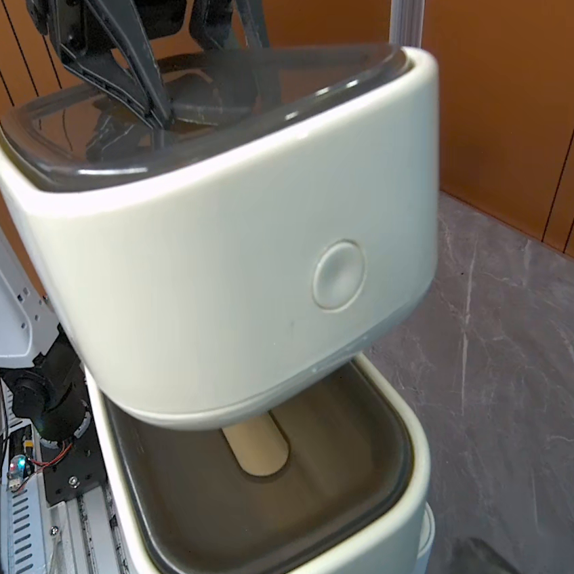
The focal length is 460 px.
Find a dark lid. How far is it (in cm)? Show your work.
Position in the image: (229, 527)
Endpoints: (134, 502), (412, 461)
Apparent size = √((412 − 134)² + (502 − 461)²) = 281 px
Physical size ≈ 10.1 cm
Distance from the camera = focal length × physical size / apparent size = 460 × 10.1 / 281 = 16.5 cm
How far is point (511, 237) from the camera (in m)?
0.749
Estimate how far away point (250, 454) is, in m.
0.178
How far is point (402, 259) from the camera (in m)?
0.117
